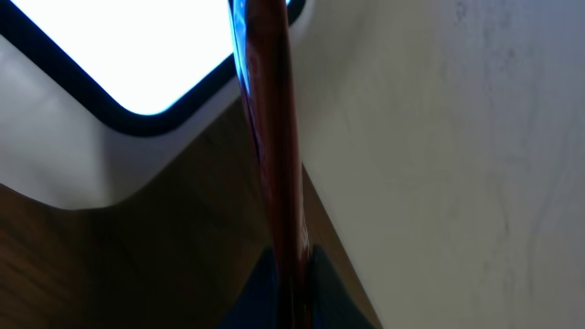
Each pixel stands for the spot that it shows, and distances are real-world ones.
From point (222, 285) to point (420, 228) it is 16.7 cm.
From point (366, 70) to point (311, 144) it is 8.4 cm.
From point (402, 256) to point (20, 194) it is 29.0 cm.
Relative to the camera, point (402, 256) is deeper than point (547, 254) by 8.2 cm.
